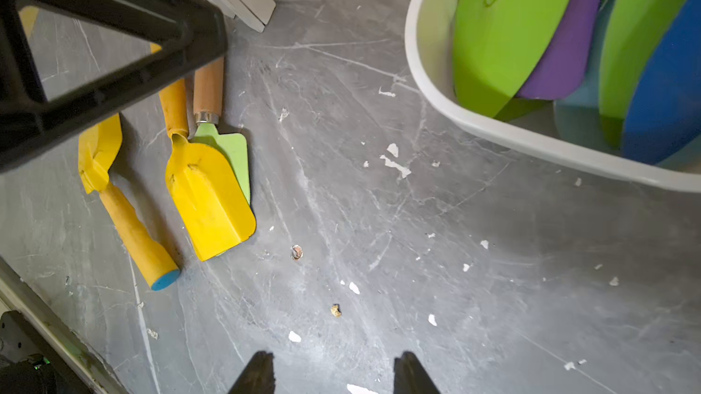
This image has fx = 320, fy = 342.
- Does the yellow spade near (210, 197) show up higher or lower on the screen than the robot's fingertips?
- Higher.
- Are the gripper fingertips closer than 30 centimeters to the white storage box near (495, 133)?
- Yes.
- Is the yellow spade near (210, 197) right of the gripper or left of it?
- Left.
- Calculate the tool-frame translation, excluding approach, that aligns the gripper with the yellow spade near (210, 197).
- Left by 9.5 centimeters, then down by 3.0 centimeters.
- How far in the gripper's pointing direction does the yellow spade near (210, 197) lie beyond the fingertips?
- 15.9 centimeters.
